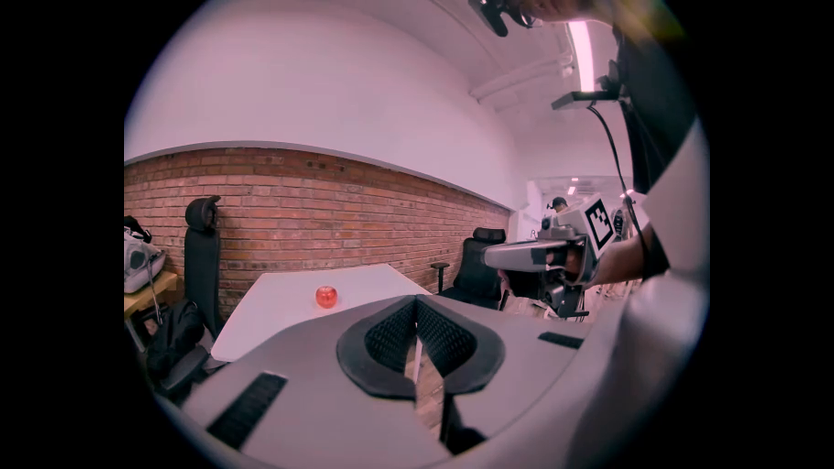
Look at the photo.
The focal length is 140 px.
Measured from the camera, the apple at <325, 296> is 400 millimetres away.
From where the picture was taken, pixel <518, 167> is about 2324 millimetres away.
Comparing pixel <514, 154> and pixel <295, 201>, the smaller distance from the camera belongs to pixel <295, 201>.
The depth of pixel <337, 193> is 743 millimetres.
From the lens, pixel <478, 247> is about 1379 millimetres away.
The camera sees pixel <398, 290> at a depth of 618 millimetres.
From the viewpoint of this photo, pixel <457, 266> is 1538 millimetres away.
